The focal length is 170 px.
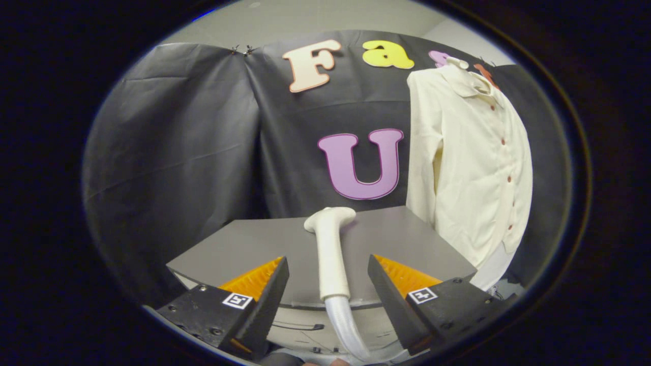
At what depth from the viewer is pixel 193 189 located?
0.364m

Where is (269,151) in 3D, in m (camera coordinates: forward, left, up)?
(0.586, 0.228, 0.167)

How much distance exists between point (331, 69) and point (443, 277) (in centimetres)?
78.4

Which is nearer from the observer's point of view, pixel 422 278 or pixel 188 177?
pixel 422 278

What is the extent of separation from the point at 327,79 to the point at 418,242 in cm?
68.5

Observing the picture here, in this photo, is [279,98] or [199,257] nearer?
[199,257]

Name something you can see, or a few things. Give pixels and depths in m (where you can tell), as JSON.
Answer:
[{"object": "steamer", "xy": [329, 249], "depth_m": 0.193}, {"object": "shirt", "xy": [473, 162]}, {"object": "grey table", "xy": [244, 244], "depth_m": 0.294}]

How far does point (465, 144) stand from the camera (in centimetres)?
23.1

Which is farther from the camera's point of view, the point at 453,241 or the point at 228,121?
the point at 228,121

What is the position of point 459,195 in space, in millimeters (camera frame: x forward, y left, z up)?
(243, -242, -12)

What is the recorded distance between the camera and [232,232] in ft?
1.176

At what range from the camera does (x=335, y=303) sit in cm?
11.5

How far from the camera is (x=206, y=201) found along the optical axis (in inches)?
15.48

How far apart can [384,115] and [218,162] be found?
23.82 inches

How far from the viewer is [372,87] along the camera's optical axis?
0.514m

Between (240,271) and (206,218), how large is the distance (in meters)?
0.297

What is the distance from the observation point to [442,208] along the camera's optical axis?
257 mm

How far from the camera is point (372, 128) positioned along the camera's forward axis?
56.8 cm
